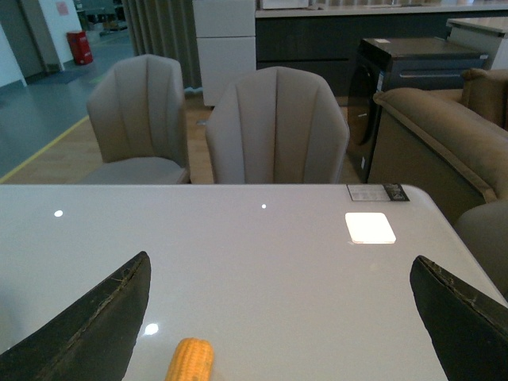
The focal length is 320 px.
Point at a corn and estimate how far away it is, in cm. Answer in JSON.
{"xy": [193, 356], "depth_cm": 37.1}
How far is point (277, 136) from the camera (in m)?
1.043
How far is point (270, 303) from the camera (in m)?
0.515
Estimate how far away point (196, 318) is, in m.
0.486
